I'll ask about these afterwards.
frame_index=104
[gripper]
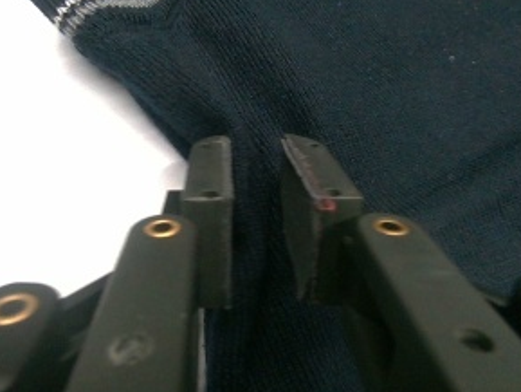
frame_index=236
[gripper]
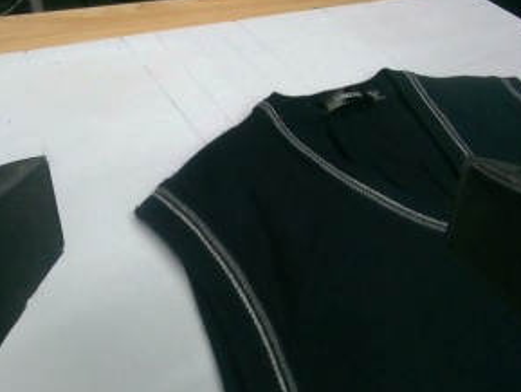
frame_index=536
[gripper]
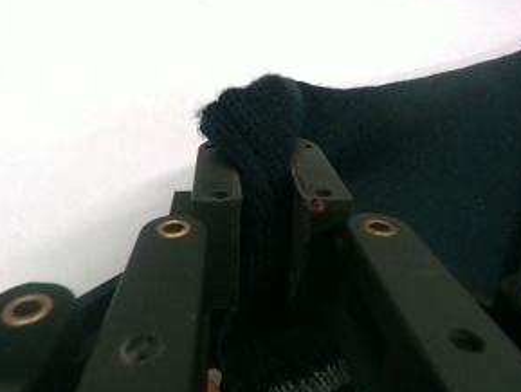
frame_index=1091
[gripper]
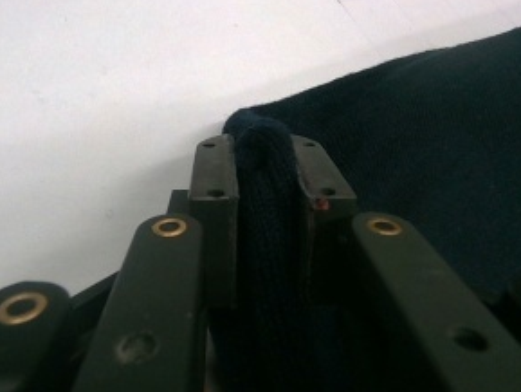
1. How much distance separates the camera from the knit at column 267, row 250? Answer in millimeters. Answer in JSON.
{"value_mm": 85}
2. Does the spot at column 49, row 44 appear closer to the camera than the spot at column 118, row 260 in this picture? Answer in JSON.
{"value": false}
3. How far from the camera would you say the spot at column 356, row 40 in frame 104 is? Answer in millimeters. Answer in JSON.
{"value_mm": 146}
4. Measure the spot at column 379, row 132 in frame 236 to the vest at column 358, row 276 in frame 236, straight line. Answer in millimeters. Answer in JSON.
{"value_mm": 141}
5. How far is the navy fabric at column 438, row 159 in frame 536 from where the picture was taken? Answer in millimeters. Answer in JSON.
{"value_mm": 181}
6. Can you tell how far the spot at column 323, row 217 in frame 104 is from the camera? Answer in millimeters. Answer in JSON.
{"value_mm": 85}
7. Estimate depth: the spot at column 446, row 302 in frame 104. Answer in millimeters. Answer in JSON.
{"value_mm": 62}
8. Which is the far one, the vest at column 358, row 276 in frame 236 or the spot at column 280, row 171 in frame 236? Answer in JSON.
{"value": "spot at column 280, row 171 in frame 236"}
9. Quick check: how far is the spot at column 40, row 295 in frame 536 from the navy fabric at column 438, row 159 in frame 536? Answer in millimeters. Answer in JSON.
{"value_mm": 169}
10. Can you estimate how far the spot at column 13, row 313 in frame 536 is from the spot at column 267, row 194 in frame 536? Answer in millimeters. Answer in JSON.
{"value_mm": 62}
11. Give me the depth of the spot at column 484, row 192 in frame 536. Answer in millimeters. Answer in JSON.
{"value_mm": 183}
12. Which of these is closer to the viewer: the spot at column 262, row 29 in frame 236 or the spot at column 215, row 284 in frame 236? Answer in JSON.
{"value": "spot at column 215, row 284 in frame 236"}
